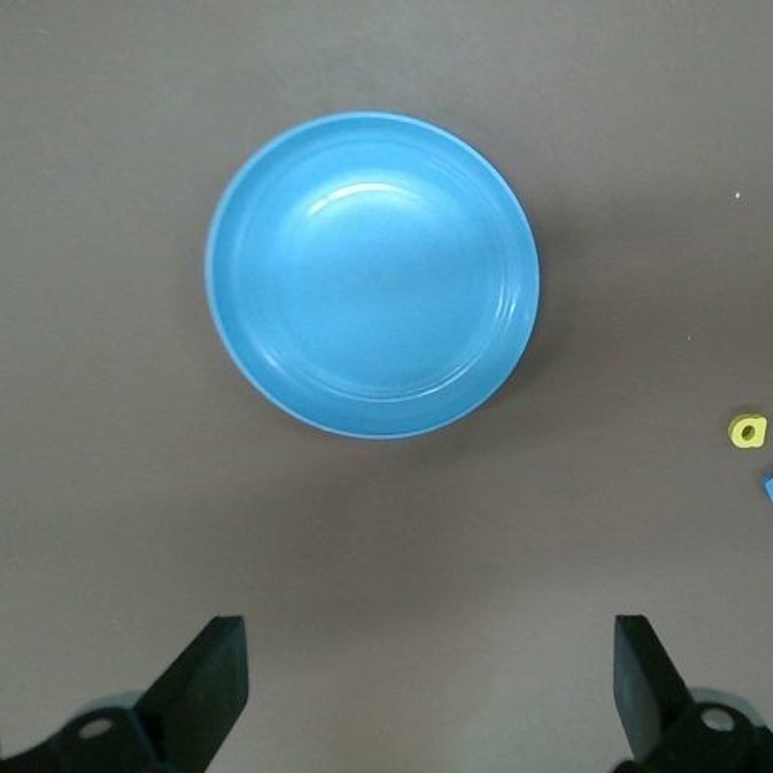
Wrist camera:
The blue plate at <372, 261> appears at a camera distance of 0.39 metres.
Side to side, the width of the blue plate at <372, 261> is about 0.20 metres.
